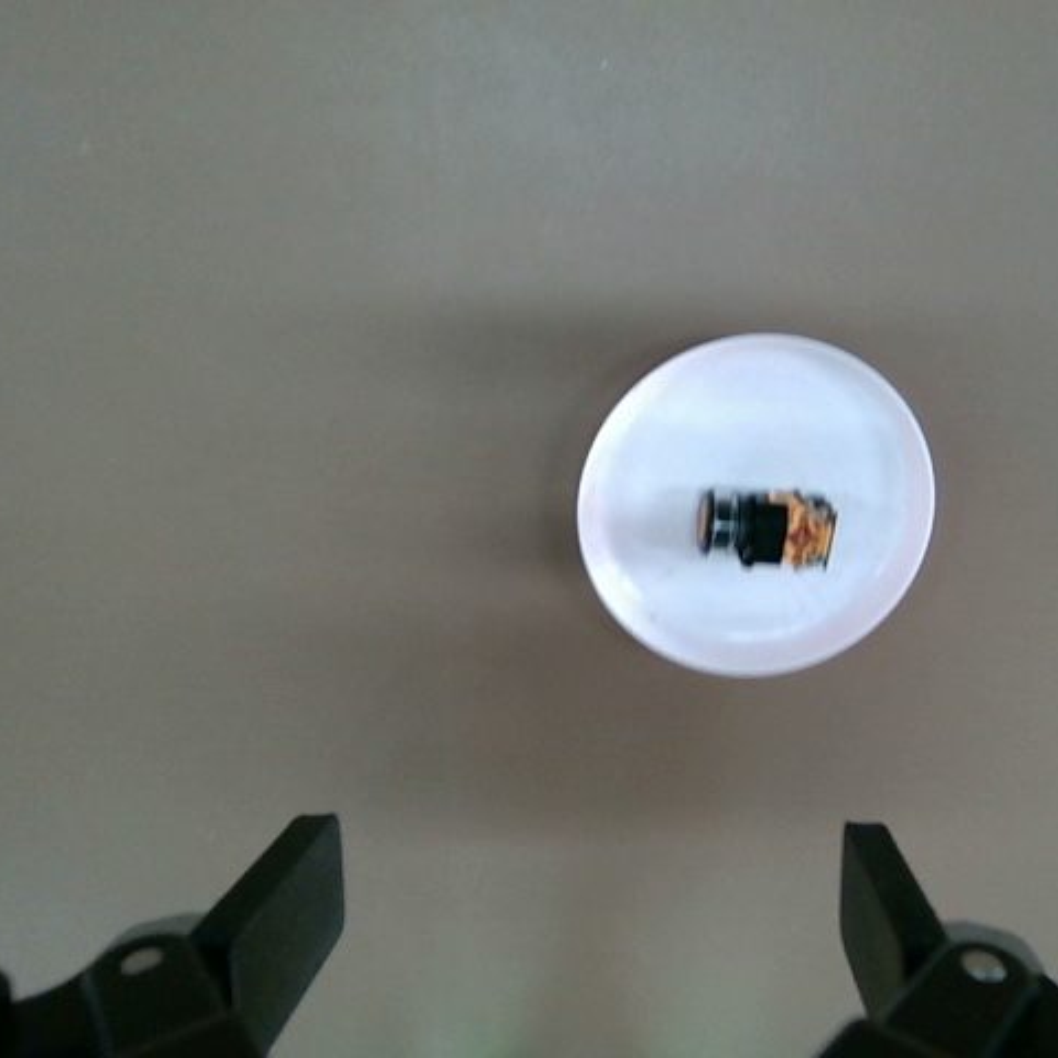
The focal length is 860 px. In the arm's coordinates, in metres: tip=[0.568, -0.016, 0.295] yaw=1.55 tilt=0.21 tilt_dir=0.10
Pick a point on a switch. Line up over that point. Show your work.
Switch: at (761, 530)
Spot straight below the gripper: (613, 465)
Offset right in the picture ≈ 0.075 m
Offset up in the picture ≈ -0.029 m
Picture right, in the arm's axes = (cos(yaw), sin(yaw)) = (cos(1.55), sin(1.55)) = (0.021, 1.000)
Picture up, in the arm's axes = (-sin(yaw), cos(yaw)) = (-1.000, 0.021)
Move = offset right * picture right + offset up * picture up = 0.075 * (0.021, 1.000) + (-0.029) * (-1.000, 0.021) = (0.031, 0.074) m
Target = tip + move = (0.568, -0.016) + (0.031, 0.074) = (0.599, 0.058) m
Distance to move = sqrt(0.031^2 + 0.074^2) = 0.080 m
Lined up to begin with (within 0.02 m)? 0.080 >= 0.02, so no
